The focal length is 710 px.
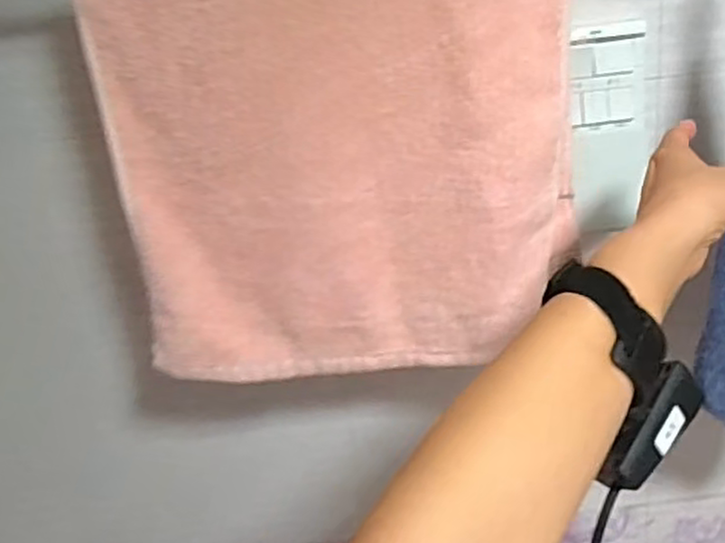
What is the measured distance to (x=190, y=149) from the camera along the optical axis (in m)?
0.510

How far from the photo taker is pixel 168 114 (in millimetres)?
499

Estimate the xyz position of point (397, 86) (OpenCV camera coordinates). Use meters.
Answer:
(0.025, -0.130, 0.488)

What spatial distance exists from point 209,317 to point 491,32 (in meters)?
0.293

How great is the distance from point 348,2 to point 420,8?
0.159ft

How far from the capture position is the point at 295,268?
1.786ft

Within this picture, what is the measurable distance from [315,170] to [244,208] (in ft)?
0.198

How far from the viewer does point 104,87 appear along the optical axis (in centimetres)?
48.9

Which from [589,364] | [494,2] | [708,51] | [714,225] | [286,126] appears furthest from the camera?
[708,51]

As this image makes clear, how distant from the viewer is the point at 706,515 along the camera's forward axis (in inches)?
29.28

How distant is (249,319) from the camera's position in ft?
1.829

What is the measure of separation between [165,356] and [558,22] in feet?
1.223

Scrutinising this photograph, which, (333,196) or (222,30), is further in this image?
(333,196)

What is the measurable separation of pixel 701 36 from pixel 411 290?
0.318 m

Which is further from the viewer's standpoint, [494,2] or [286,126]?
[286,126]

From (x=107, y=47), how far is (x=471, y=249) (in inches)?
11.24

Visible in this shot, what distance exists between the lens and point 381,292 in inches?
21.68

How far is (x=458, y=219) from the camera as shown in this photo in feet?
1.688

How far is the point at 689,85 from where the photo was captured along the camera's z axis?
565mm

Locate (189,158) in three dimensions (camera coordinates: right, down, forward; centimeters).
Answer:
(-12.2, -8.1, 51.3)

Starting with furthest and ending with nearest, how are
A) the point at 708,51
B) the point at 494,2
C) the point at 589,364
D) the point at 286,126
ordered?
the point at 708,51 → the point at 286,126 → the point at 494,2 → the point at 589,364

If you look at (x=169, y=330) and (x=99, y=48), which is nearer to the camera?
(x=99, y=48)

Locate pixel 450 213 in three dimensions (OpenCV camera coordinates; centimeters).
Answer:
(6.5, -4.3, 51.4)
